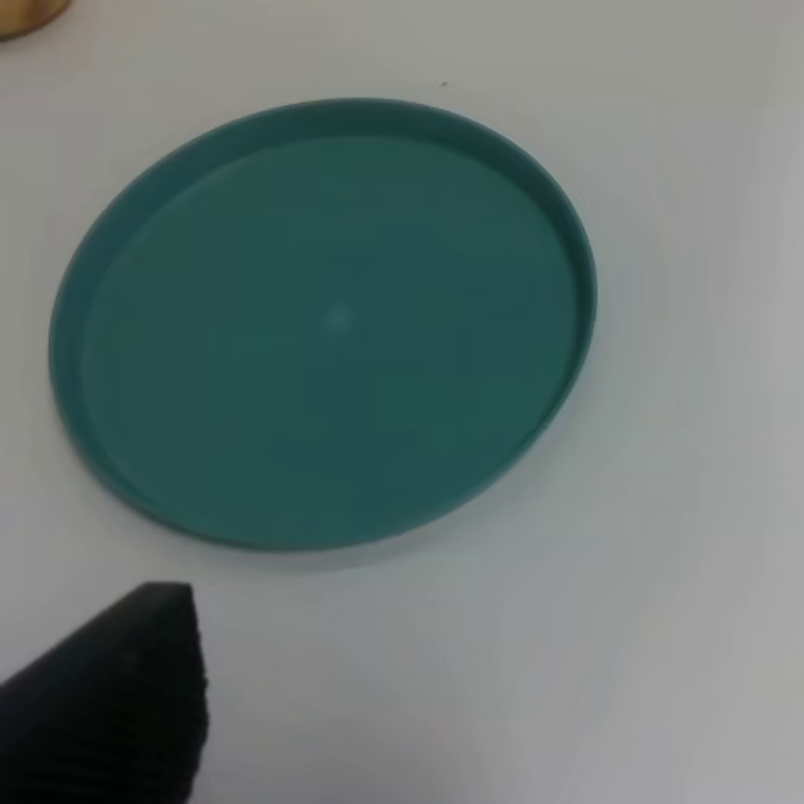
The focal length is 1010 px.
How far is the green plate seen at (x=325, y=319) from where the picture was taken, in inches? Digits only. 17.1
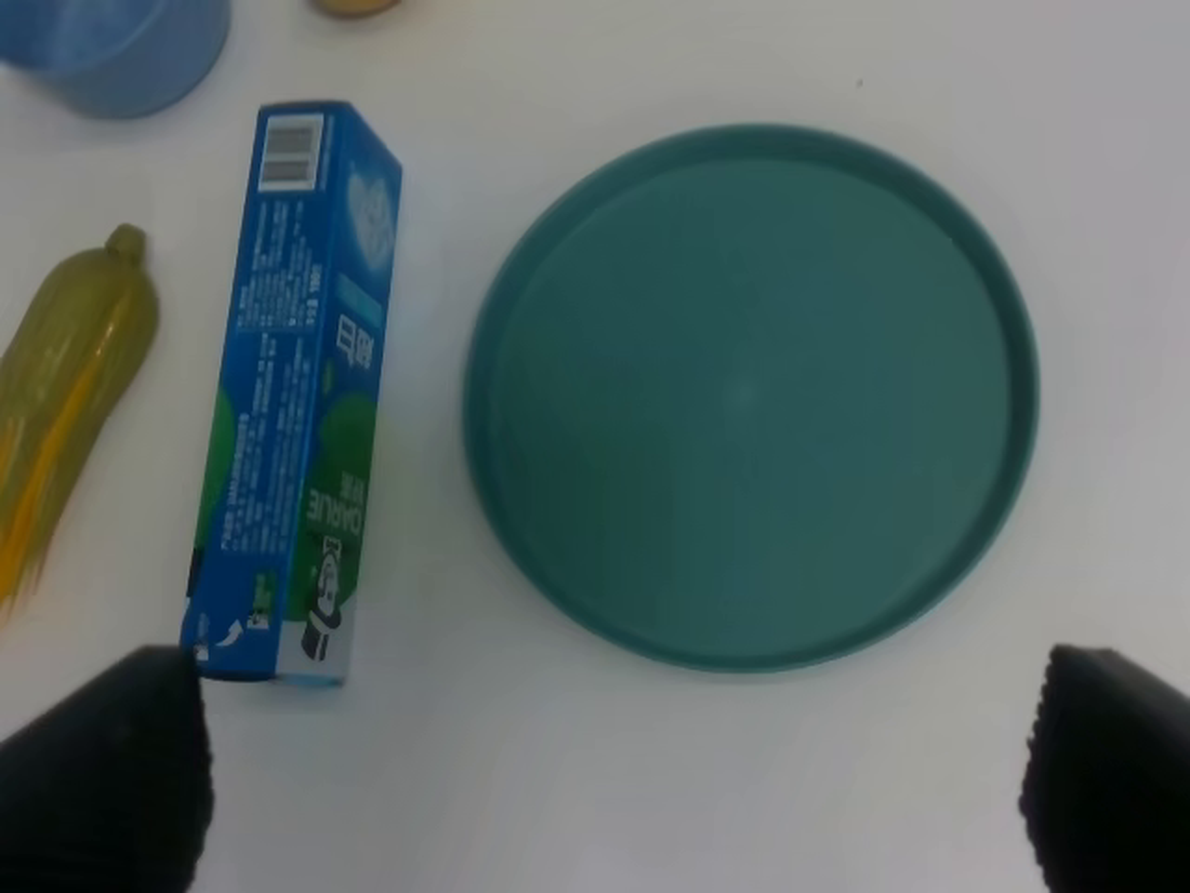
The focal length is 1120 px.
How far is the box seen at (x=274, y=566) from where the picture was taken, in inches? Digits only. 16.8
